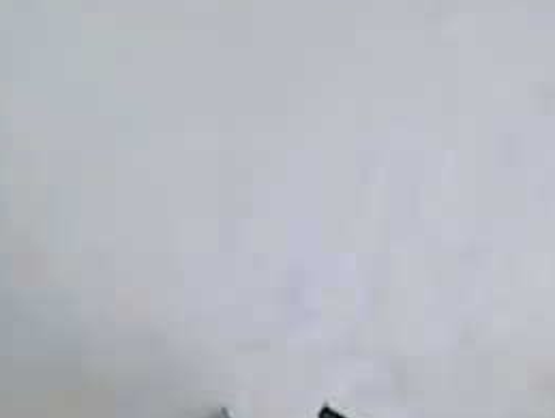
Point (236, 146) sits 27.0 cm from the camera.
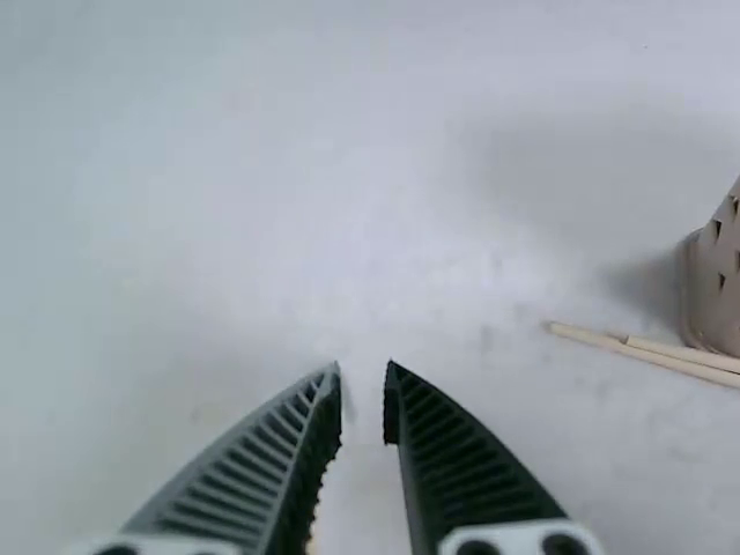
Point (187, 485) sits 8.9 cm from the camera.
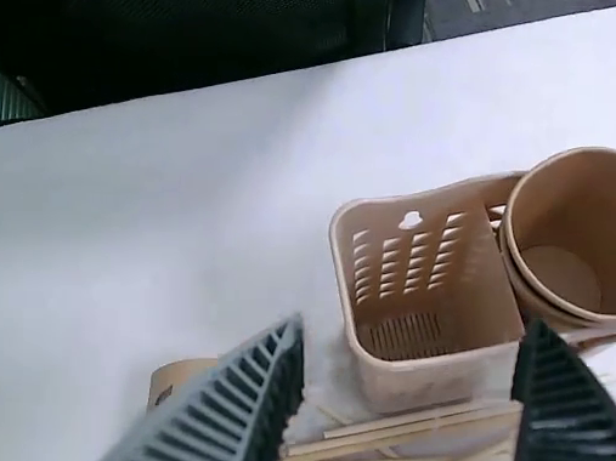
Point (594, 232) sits 25.9 cm from the camera.
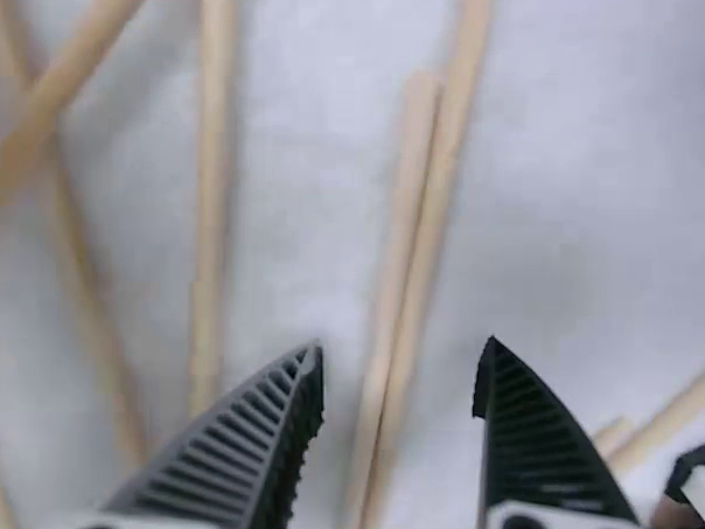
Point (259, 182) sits 10.9 cm from the camera.
